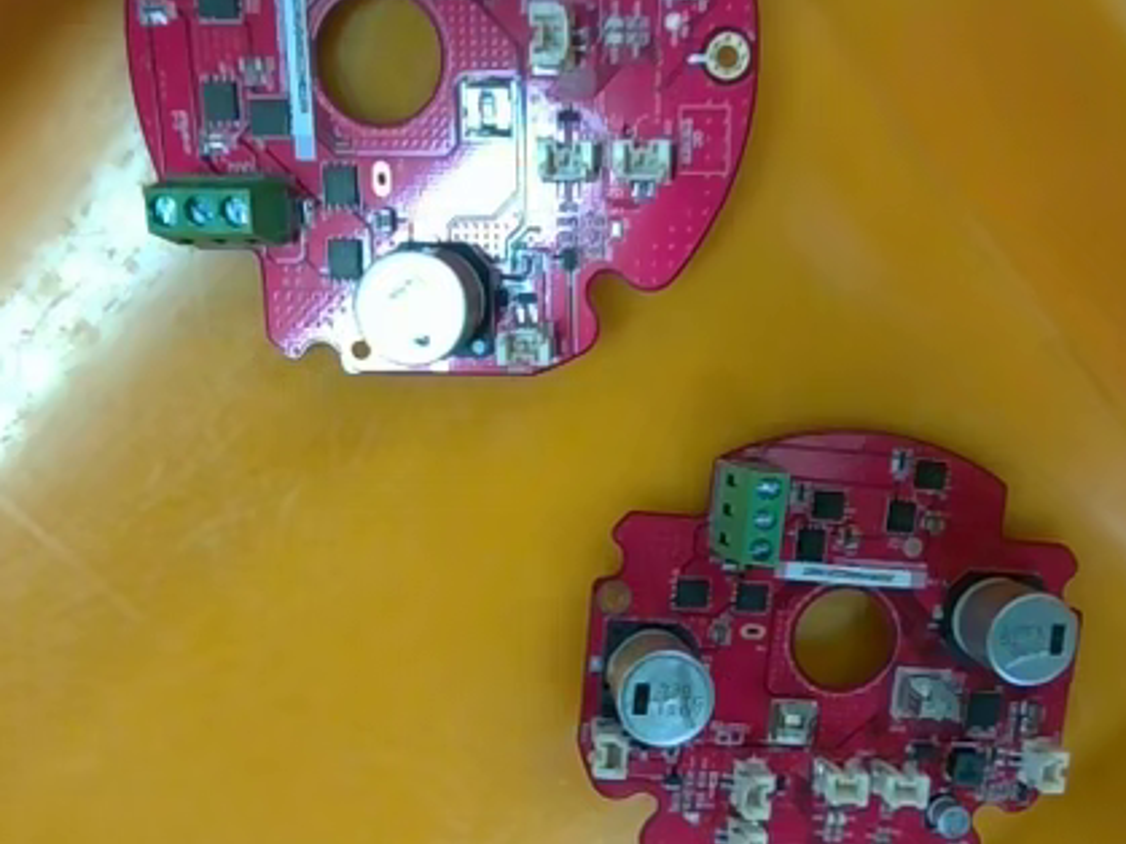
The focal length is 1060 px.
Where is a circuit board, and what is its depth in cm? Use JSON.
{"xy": [691, 676], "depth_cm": 16.7}
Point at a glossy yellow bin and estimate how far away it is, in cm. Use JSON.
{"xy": [1081, 211], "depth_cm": 16.6}
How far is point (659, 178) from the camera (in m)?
0.150
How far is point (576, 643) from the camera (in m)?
0.191
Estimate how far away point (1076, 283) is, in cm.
17.5
